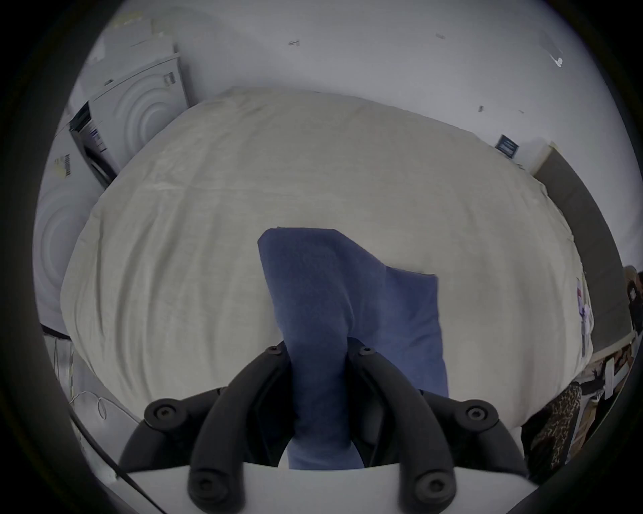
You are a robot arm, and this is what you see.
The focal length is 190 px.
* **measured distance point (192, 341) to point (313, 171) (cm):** 33
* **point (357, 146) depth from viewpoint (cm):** 38
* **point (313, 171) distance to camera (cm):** 32
